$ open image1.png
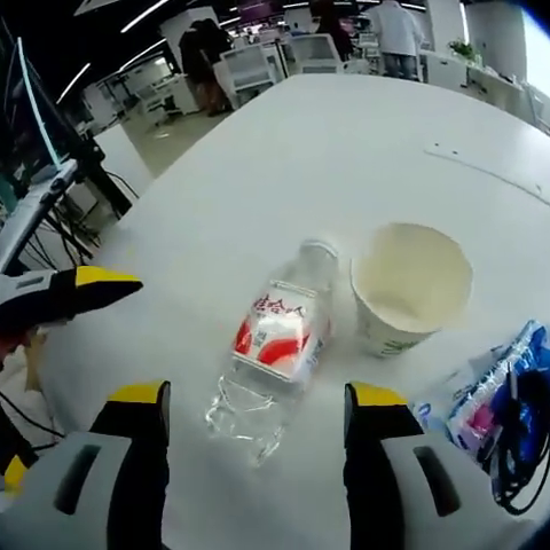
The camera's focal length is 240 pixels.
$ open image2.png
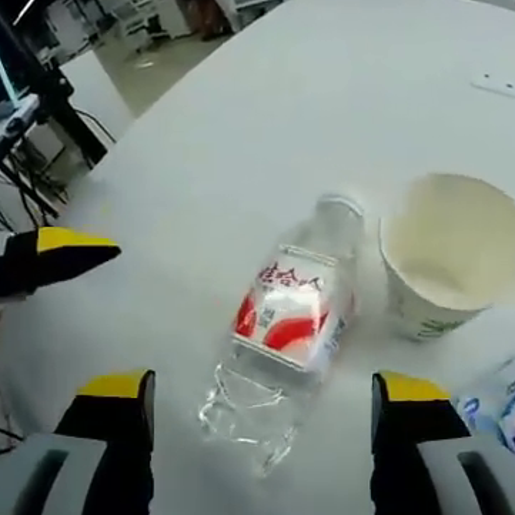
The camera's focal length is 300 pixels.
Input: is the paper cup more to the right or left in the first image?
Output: Right
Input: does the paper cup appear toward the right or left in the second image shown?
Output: Right
